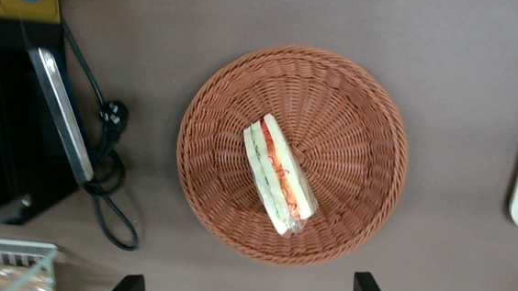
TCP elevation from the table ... 34.9 centimeters
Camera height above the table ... 48.9 centimeters
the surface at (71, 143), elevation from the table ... 10.4 centimeters
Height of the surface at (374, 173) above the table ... 2.0 centimeters
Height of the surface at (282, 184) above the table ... 10.1 centimeters
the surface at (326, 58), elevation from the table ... 5.4 centimeters
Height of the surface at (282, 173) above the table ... 9.2 centimeters
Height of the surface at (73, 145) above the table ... 10.4 centimeters
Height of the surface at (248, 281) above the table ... 0.0 centimeters
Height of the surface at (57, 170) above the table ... 5.8 centimeters
